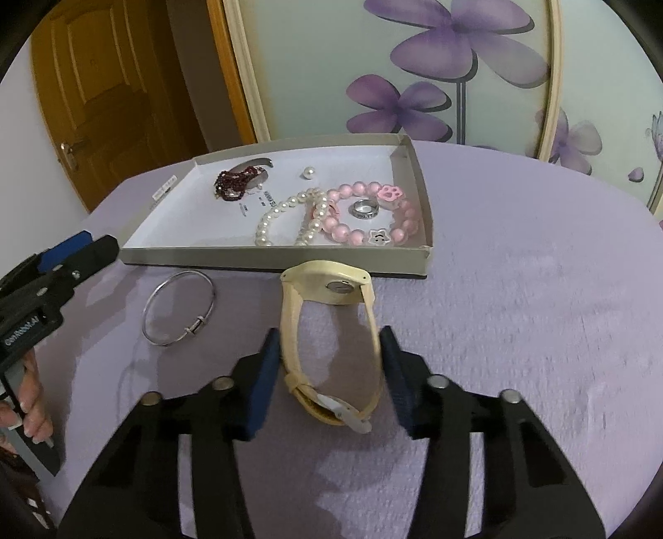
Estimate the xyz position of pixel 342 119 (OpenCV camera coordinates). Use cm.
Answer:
(3.2, -40.3, 60.1)

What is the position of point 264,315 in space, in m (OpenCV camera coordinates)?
(-0.042, 0.029, 0.154)

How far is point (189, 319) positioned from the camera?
15.8 centimetres

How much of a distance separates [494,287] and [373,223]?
102mm

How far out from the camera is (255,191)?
0.846 ft

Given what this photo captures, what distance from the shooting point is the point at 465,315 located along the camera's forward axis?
13.5 centimetres

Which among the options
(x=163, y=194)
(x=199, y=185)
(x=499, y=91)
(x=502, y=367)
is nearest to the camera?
(x=502, y=367)

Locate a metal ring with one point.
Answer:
(365, 210)

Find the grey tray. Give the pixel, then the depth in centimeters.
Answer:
[274, 259], 16.2 centimeters

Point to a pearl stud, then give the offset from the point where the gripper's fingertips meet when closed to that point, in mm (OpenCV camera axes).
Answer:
(308, 172), offset (-25, -137, 123)

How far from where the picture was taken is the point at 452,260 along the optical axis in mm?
163

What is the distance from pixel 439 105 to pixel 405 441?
0.69 m

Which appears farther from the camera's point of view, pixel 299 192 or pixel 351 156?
pixel 351 156

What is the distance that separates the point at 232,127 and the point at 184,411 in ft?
8.52

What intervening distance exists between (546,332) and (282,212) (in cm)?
22.8

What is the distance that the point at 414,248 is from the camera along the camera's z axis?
134 mm

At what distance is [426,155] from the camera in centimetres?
27.4

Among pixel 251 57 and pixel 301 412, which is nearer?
pixel 301 412

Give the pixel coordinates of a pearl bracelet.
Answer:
[265, 224]

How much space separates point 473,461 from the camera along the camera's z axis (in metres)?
0.08

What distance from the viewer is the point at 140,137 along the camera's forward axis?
1015 millimetres

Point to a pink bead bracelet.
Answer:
(352, 237)

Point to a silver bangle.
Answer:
(199, 321)
